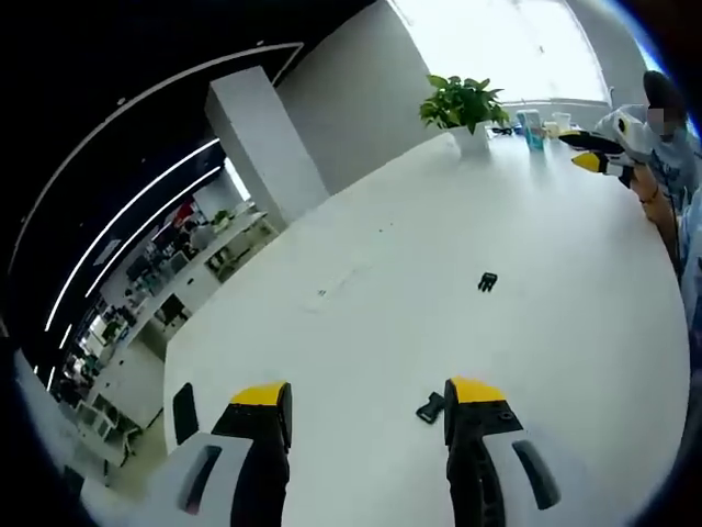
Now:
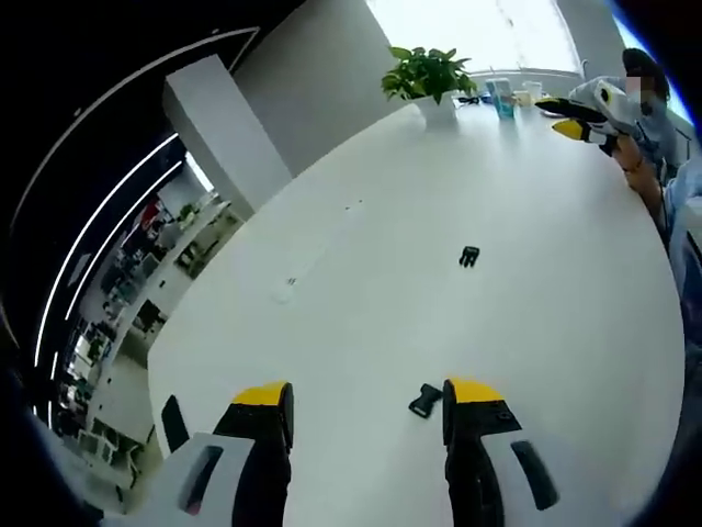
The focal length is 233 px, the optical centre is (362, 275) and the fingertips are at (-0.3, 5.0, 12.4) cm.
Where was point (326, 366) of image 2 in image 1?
[342, 372]
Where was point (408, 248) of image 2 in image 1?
[432, 271]
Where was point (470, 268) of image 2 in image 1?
[487, 293]
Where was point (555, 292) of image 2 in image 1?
[566, 317]
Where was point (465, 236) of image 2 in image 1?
[485, 261]
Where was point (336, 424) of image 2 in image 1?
[345, 425]
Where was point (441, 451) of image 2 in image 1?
[443, 454]
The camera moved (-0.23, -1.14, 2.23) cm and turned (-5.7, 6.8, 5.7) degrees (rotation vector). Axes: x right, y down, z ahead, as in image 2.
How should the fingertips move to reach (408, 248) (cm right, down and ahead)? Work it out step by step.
Same point in image 1: (432, 271)
Lens distortion: small
Corrected for the turn = (432, 271) rotated by (5.7, -6.8, -5.7) degrees = (401, 243)
Disparity in x = 401 - 408 = -7 px, too small to triangulate
Depth ≈ 32.5 cm
Right of the camera ≈ 6.6 cm
Down from the camera ≈ -3.9 cm
From the fingertips = (right, down, depth) - fingertips = (6.6, -3.9, 32.5) - (-0.3, 5.0, 12.4) = (6.9, -8.9, 20.1) cm
Is that point where the fingertips would close? no
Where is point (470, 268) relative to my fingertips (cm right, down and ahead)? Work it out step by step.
Same point in image 1: (487, 293)
Lens distortion: too large to triangulate
Depth ≈ 25.6 cm
Right of the camera ≈ 12.8 cm
Down from the camera ≈ -0.9 cm
From the fingertips = (right, down, depth) - fingertips = (12.8, -0.9, 25.6) - (-0.3, 5.0, 12.4) = (13.1, -5.9, 13.2) cm
Is that point where the fingertips would close? no
